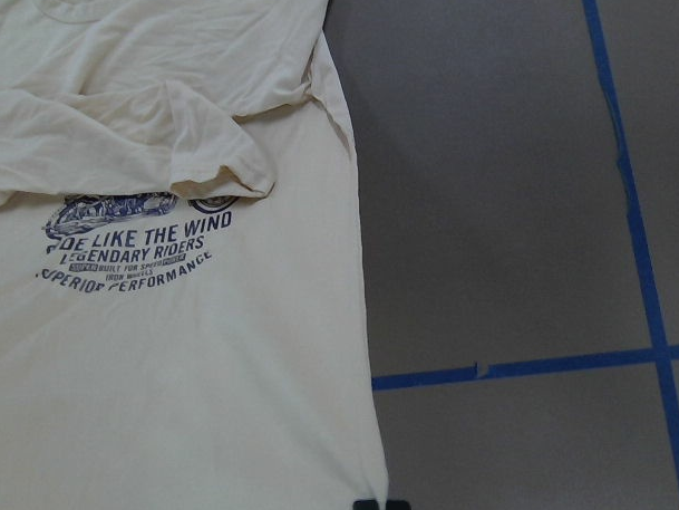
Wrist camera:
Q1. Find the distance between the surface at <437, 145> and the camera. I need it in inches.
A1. 16.1 inches

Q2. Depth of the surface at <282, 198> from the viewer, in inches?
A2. 15.9 inches

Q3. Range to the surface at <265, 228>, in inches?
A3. 15.6 inches

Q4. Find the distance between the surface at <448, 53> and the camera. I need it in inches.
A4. 16.5 inches

